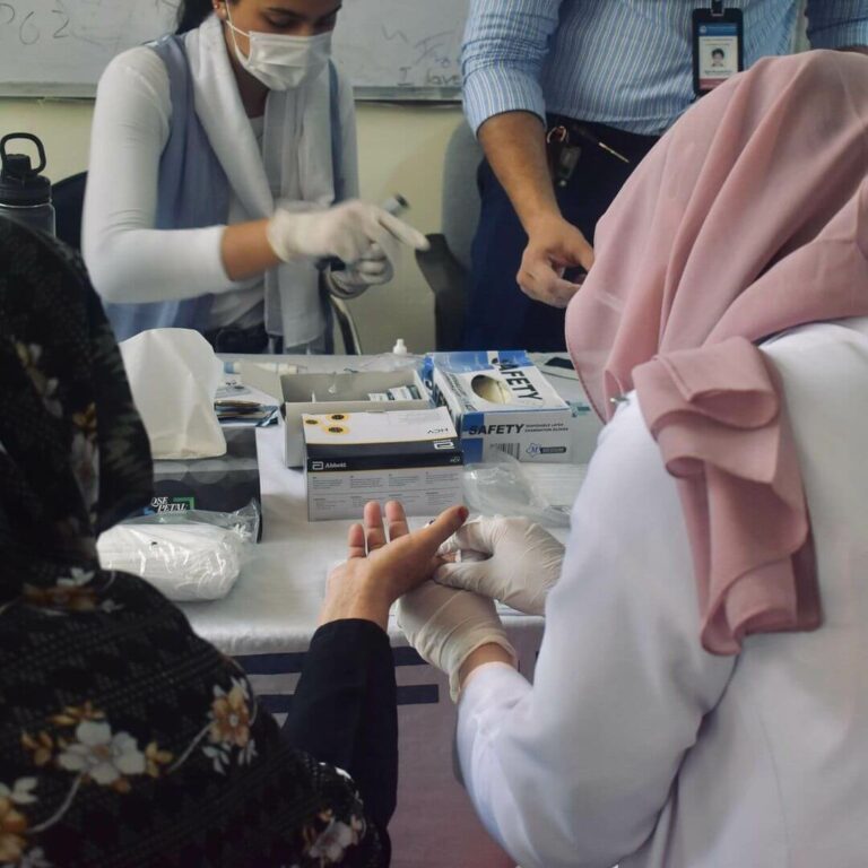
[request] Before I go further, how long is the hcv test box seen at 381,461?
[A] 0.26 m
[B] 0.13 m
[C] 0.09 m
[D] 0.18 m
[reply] [D]
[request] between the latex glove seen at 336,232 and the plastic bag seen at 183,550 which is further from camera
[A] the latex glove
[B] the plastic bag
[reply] [A]
